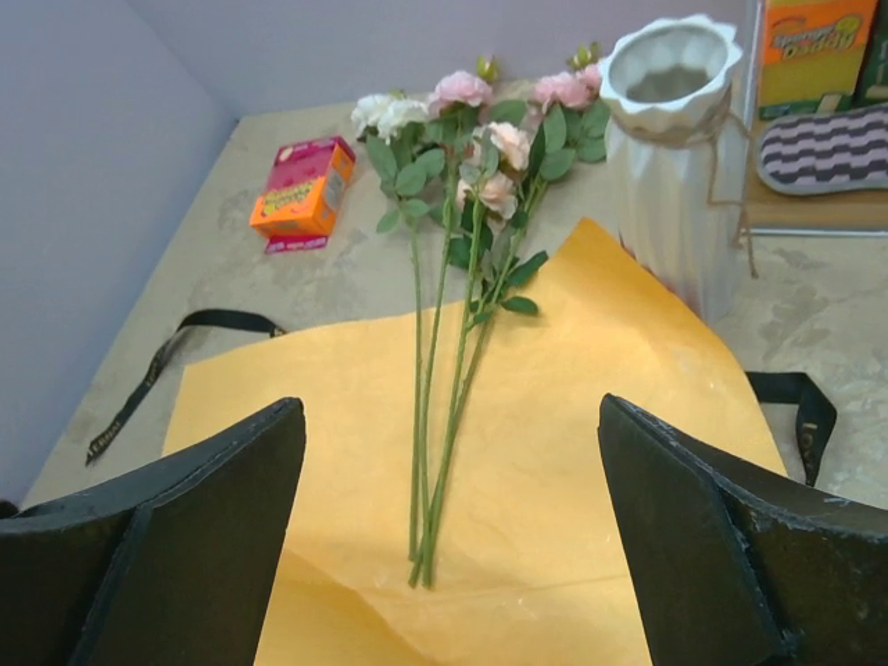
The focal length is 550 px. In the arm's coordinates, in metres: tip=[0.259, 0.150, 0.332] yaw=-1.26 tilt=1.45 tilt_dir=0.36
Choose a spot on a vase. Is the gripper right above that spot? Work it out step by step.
Vase: pixel (668, 75)
Where the gripper would land: (621, 579)
Offset right in the picture ≈ 0.096 m
Offset up in the picture ≈ 0.231 m
Picture right, in the arm's axes = (cos(yaw), sin(yaw)) = (cos(-1.26), sin(-1.26)) = (0.306, -0.952)
Picture up, in the arm's axes = (-sin(yaw), cos(yaw)) = (0.952, 0.306)
Move = offset right × picture right + offset up × picture up = 0.096 × (0.306, -0.952) + 0.231 × (0.952, 0.306) = (0.249, -0.021) m
Target = tip + move = (0.259, 0.150) + (0.249, -0.021) = (0.508, 0.129) m
Distance to move = √(0.249² + (-0.021)²) = 0.250 m
Lined up (within 0.02 m)? 0.250 ≥ 0.02, so no
